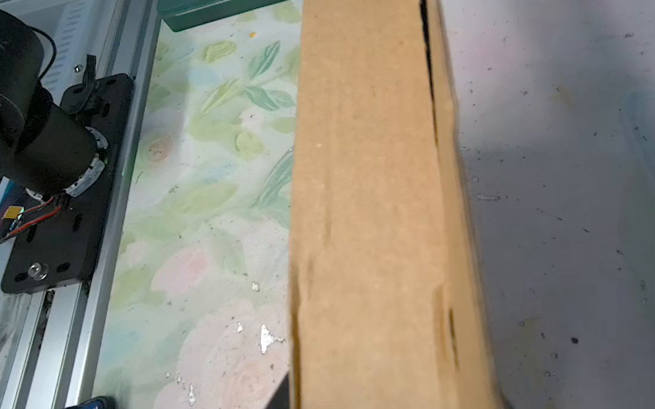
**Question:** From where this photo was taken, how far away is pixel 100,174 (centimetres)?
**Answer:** about 37.8 centimetres

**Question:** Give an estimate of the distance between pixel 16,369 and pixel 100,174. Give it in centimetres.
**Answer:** about 14.4 centimetres

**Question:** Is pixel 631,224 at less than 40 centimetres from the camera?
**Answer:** yep

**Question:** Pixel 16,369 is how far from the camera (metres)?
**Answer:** about 0.333 metres

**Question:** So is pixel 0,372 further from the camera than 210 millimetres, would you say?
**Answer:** yep

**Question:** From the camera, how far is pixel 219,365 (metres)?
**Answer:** about 0.289 metres

